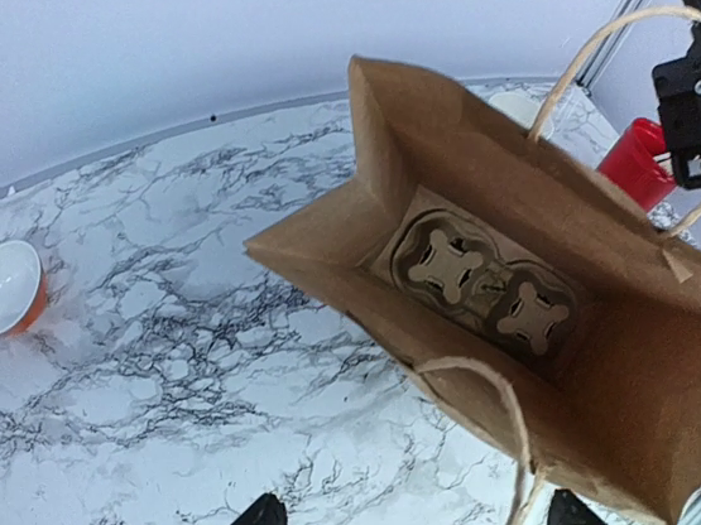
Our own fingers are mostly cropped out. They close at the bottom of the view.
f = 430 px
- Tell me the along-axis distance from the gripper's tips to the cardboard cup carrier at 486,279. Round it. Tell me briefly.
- About 35 cm along the axis.
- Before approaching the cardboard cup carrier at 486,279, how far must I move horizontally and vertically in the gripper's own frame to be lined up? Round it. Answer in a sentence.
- Go 8 cm to the right and 9 cm down.
